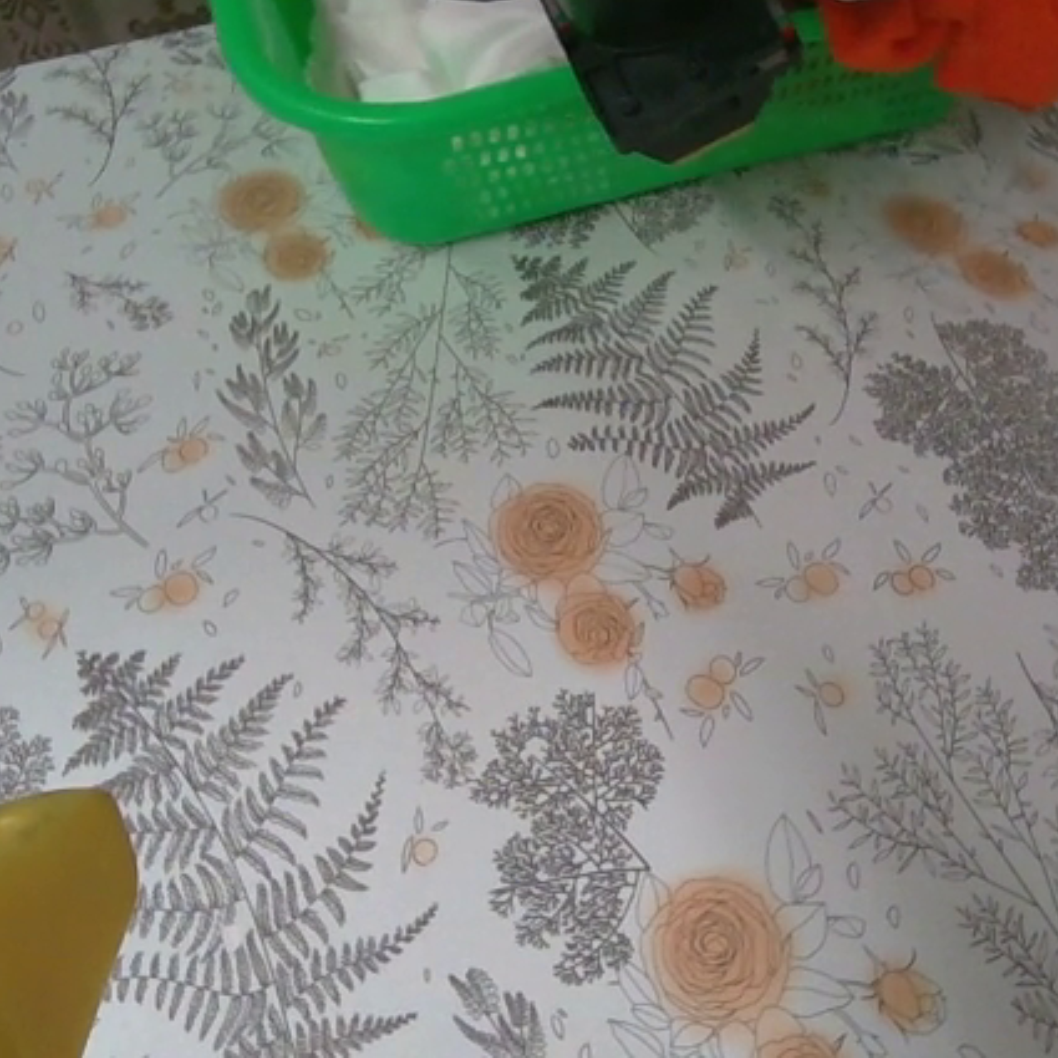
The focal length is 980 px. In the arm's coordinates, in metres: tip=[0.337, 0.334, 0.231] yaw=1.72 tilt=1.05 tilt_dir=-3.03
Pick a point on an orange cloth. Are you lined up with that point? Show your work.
Orange cloth: at (1006, 11)
Spot straight below the gripper: (559, 1028)
Error right in the image ≈ 0.161 m
Error up in the image ≈ 0.319 m
Image right, in the arm's axes = (cos(yaw), sin(yaw)) = (cos(1.72), sin(1.72)) = (-0.149, 0.989)
Image up, in the arm's axes = (-sin(yaw), cos(yaw)) = (-0.989, -0.149)
Move = error right × image right + error up × image up = 0.161 × (-0.149, 0.989) + 0.319 × (-0.989, -0.149) = (-0.339, 0.112) m
Goal = tip + move = (0.337, 0.334) + (-0.339, 0.112) = (-0.002, 0.446) m
Distance to move = √((-0.339)² + 0.112²) = 0.357 m
Lined up (within 0.02 m)? 0.357 ≥ 0.02, so no
